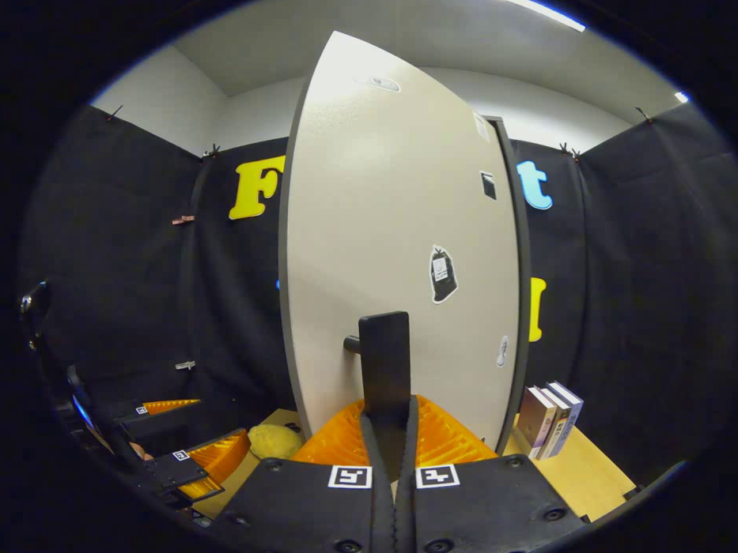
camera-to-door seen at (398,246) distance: 17 cm
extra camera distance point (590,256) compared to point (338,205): 61 cm
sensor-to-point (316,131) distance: 13 cm
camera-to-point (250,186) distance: 91 cm
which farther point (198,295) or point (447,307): point (198,295)
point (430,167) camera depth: 20 cm
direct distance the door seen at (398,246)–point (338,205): 5 cm
